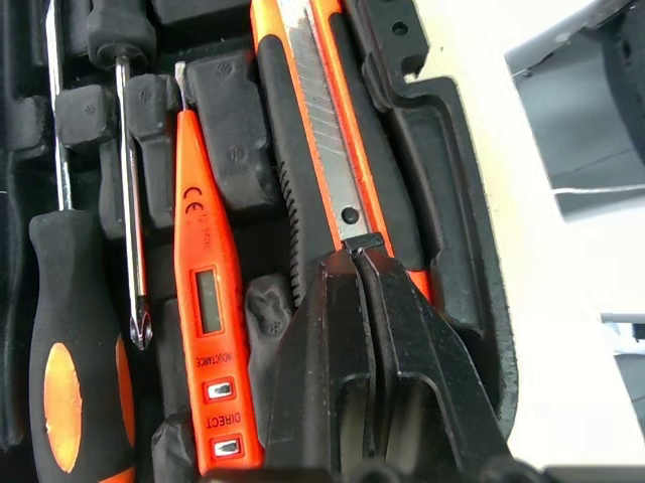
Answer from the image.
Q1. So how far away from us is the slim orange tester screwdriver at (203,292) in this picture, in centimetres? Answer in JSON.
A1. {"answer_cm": 10.8}

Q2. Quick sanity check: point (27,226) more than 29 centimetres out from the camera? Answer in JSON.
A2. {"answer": false}

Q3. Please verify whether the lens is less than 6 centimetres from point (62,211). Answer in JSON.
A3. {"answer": false}

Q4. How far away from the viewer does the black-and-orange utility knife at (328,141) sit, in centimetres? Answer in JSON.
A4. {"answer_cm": 11.6}

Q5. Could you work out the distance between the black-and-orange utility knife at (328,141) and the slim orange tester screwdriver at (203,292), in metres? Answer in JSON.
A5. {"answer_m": 0.055}

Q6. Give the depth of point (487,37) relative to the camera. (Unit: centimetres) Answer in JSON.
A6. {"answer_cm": 14.3}

